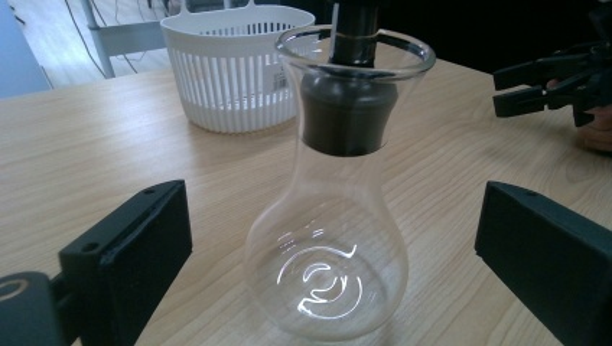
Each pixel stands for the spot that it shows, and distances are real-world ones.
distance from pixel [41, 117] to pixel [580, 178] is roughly 56.2 cm
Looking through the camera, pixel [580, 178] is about 29.1 cm away.
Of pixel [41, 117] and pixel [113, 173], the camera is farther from pixel [41, 117].
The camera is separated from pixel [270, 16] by 37.8 cm.
